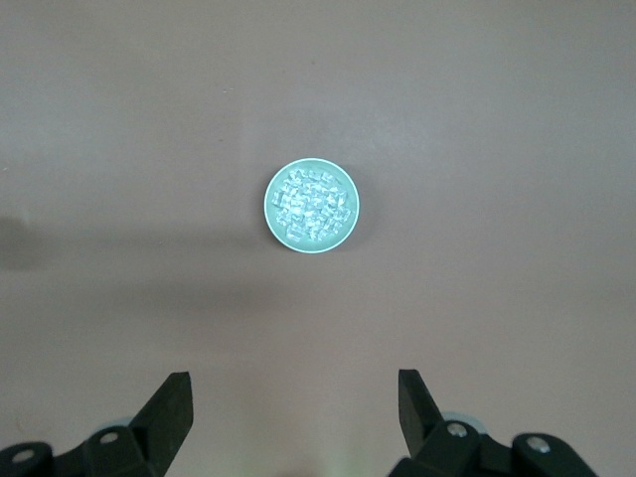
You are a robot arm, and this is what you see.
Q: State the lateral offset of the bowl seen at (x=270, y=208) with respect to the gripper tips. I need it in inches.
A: Should be 2.3 inches to the left.
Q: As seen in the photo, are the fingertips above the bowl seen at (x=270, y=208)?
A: No.
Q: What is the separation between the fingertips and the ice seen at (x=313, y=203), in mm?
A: Looks like 425 millimeters.
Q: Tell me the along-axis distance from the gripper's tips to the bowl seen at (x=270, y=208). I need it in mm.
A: Still 408 millimeters.
